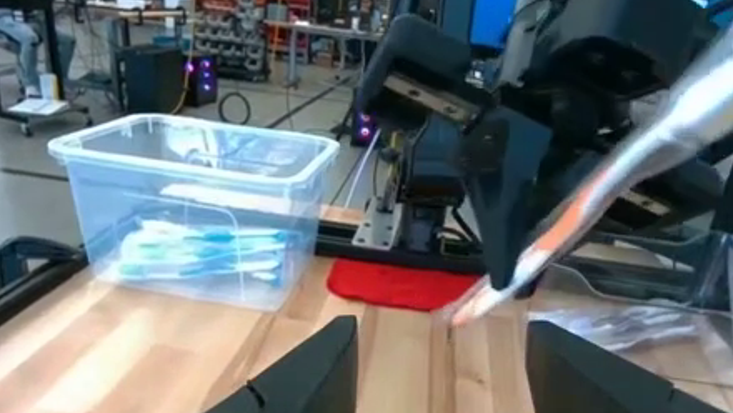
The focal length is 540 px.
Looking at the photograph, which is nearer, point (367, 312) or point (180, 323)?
point (180, 323)

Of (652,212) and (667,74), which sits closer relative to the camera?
(667,74)

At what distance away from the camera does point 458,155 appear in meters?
0.272

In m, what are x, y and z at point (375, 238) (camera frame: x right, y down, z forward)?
(0.012, 0.042, 0.692)

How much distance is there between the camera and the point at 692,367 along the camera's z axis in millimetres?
518

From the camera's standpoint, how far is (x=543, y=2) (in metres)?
0.284

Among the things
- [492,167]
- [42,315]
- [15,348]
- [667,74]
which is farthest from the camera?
[42,315]

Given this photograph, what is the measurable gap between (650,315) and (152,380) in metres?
0.514

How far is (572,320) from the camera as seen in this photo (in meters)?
0.542

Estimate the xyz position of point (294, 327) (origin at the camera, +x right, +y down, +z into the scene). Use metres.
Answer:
(-0.071, 0.120, 0.533)

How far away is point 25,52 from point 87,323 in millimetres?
4286

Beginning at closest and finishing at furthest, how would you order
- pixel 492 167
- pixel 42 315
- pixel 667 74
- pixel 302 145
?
pixel 667 74
pixel 492 167
pixel 42 315
pixel 302 145

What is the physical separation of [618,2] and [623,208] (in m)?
0.122

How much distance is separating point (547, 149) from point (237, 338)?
1.199 ft

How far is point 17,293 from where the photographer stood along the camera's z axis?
52.0 cm

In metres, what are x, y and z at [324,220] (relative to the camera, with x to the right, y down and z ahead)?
(-0.057, 0.020, 0.747)

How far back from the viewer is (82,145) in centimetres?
55.5

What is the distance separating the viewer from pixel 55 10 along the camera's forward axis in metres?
4.067

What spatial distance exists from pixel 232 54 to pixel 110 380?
5.195 metres

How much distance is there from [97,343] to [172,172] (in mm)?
166

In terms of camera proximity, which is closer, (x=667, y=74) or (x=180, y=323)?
(x=667, y=74)

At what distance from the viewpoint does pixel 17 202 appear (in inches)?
108.61

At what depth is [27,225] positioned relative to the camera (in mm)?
2513
